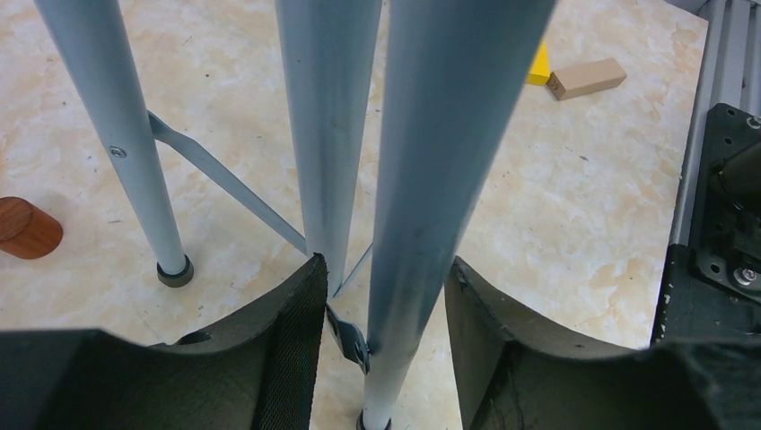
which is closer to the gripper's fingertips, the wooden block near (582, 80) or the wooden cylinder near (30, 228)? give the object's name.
the wooden cylinder
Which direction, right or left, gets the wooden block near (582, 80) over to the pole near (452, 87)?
left
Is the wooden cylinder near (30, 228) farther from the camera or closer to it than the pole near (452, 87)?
farther
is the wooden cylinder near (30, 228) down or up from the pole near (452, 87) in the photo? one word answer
down
